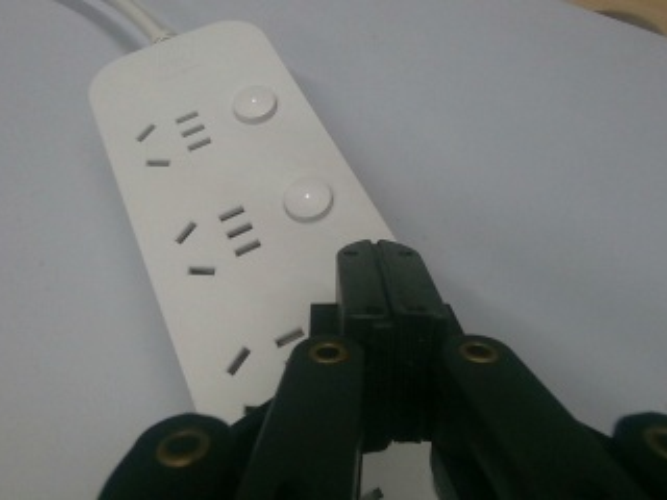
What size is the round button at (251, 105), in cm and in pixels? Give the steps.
Physical size: about 1.4 cm
Edge pixels: (234, 105), (276, 105)
Size in the image = 276 - 234 = 42 px
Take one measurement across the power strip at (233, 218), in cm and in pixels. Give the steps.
Physical size: about 6.5 cm
Edge pixels: (142, 251), (352, 176)
Size in the image = sqrt((352 - 142)^2 + (251 - 176)^2) = 223 px
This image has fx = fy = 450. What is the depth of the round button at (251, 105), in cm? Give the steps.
Depth = focal length * physical size / size in the image = 450 * 1.4 / 42 = 15.0 cm
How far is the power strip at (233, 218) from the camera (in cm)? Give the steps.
Depth = focal length * physical size / size in the image = 450 * 6.5 / 223 = 13.1 cm
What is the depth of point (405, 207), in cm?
16.7
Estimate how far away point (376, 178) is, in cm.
17.3
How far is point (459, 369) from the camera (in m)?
0.064
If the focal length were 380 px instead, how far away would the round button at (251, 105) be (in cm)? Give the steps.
Depth = focal length * physical size / size in the image = 380 * 1.4 / 42 = 12.7 cm
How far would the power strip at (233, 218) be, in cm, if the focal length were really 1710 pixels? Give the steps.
Depth = focal length * physical size / size in the image = 1710 * 6.5 / 223 = 49.8 cm
